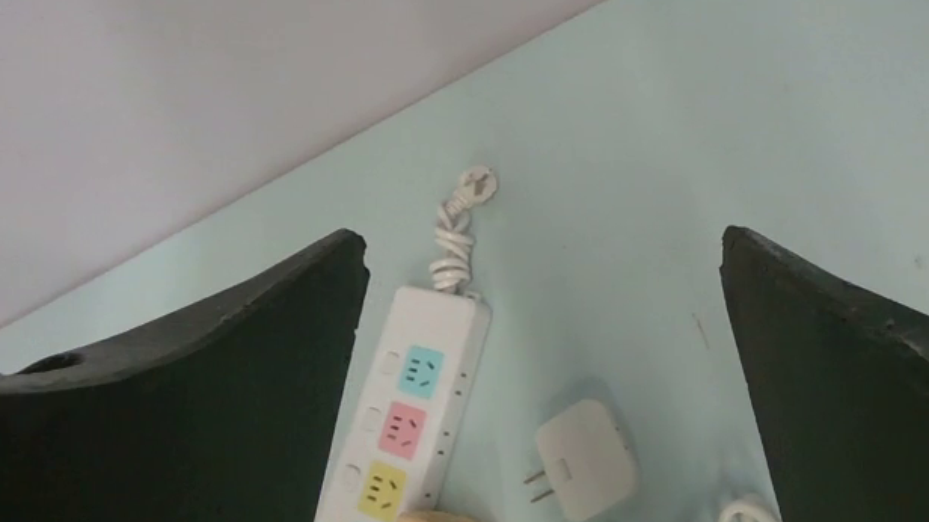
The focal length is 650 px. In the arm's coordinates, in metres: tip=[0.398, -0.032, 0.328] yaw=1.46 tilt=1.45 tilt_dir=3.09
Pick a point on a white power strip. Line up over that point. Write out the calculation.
White power strip: at (385, 480)
Spot straight below the gripper: (776, 441)
Gap right in the picture ≈ -0.263 m
Gap up in the picture ≈ -0.012 m
Picture right, in the arm's axes = (cos(yaw), sin(yaw)) = (cos(1.46), sin(1.46)) = (0.111, 0.994)
Picture up, in the arm's axes = (-sin(yaw), cos(yaw)) = (-0.994, 0.111)
Move = gap right × picture right + gap up × picture up = -0.263 × (0.111, 0.994) + (-0.012) × (-0.994, 0.111) = (-0.017, -0.263) m
New position = tip + move = (0.398, -0.032) + (-0.017, -0.263) = (0.381, -0.295) m
Length of the move = √((-0.017)² + (-0.263)²) = 0.264 m
Already lined up (within 0.02 m)? 0.264 ≥ 0.02, so no
